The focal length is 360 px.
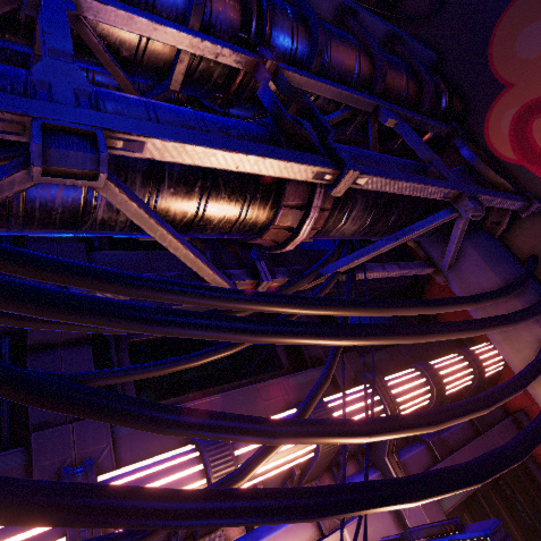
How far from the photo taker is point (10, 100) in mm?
2044

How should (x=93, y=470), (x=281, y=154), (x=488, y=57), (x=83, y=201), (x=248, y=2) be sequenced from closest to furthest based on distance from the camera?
(x=83, y=201) < (x=281, y=154) < (x=93, y=470) < (x=248, y=2) < (x=488, y=57)

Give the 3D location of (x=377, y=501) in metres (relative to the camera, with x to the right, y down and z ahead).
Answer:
(0.71, 1.52, 2.55)

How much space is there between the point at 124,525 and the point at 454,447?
27.3 ft

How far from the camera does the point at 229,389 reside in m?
6.87

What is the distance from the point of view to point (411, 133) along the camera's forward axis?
5624 millimetres

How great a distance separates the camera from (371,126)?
6794mm

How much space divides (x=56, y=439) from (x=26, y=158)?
391 centimetres

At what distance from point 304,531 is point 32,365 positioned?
4.75 metres

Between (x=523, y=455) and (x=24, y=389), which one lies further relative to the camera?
(x=523, y=455)

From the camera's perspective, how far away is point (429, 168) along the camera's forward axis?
533cm

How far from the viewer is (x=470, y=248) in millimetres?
6775

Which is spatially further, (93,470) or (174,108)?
(93,470)

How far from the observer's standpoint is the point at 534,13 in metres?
6.96

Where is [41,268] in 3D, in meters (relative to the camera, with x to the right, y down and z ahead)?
(-1.51, -0.03, 2.41)

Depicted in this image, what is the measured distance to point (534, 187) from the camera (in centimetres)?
726

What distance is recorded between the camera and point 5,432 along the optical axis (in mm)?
4700

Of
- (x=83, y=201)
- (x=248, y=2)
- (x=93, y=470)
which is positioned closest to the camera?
(x=83, y=201)

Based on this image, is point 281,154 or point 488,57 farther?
point 488,57

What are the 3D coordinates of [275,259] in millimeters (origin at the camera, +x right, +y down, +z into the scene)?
(68, -194, 5422)

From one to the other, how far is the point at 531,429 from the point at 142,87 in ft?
22.4

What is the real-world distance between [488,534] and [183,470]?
331cm

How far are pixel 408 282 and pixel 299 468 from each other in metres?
6.81
